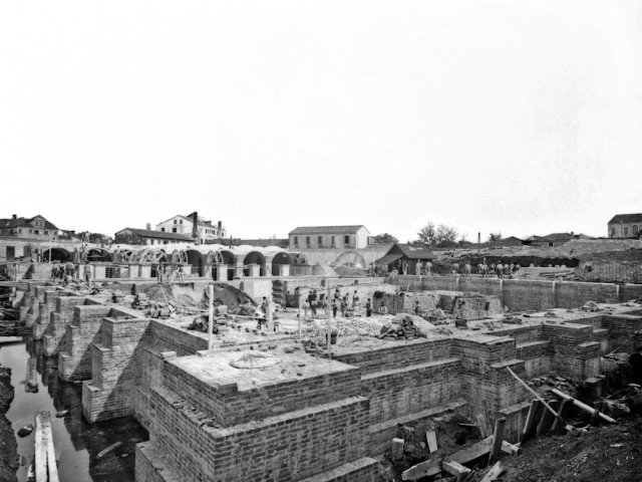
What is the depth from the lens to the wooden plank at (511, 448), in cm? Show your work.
Opposite edges: (501, 448), (519, 448)
Real size parallel to the image plane ≈ 29.6 cm
Size in pixels = 519 - 501 = 18 px
Focal length ≈ 410 px
Depth = focal length · real size / size in pixels = 410 · 29.6 / 18 = 674.2 cm
